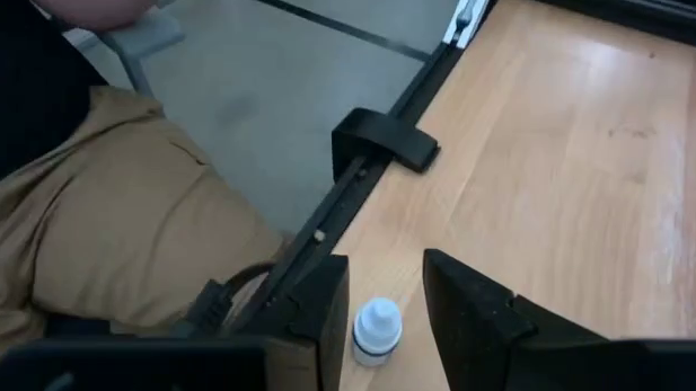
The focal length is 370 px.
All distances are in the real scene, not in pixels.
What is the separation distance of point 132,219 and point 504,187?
418 mm

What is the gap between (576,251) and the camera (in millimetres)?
185

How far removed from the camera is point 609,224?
0.20 metres

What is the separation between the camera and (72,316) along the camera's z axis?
480 millimetres

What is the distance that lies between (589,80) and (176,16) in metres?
1.70

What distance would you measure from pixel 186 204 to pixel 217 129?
801mm

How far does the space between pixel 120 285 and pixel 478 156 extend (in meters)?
0.43

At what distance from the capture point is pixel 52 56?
1.490 feet

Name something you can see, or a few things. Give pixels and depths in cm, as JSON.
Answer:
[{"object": "small white-capped bottle", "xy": [375, 329], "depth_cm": 12.2}, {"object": "bracket", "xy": [384, 135], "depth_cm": 21.3}]

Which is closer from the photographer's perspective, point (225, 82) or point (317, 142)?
point (317, 142)

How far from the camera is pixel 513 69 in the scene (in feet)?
0.88

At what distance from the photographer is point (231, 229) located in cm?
47.2

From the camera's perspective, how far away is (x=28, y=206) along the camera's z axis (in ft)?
1.38

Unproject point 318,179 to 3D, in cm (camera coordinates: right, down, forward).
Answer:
(-8.6, -4.7, 109.6)

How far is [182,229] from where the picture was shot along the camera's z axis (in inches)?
17.71

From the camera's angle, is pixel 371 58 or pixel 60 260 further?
pixel 371 58

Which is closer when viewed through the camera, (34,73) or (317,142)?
(34,73)

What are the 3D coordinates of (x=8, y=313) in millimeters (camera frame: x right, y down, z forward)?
(-389, 136, 423)
